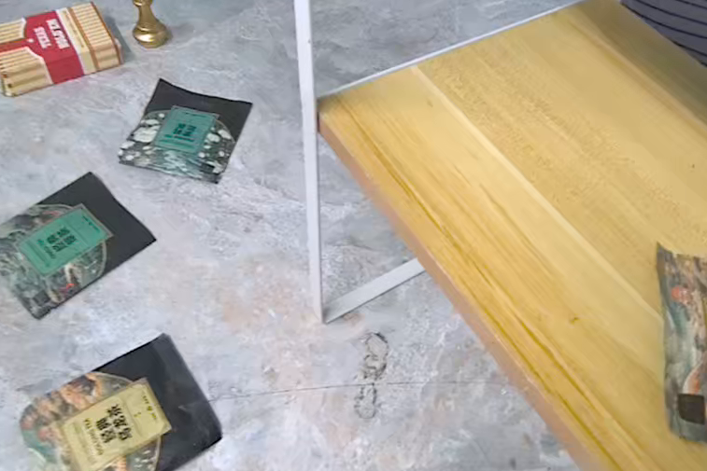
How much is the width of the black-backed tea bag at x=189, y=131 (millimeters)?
About 77 millimeters.
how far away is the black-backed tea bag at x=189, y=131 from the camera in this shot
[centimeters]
About 49.1 centimeters.
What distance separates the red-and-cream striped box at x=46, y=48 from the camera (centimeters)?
About 51.4 centimeters.
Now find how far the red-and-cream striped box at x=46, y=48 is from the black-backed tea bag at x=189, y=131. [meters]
About 0.144 meters.
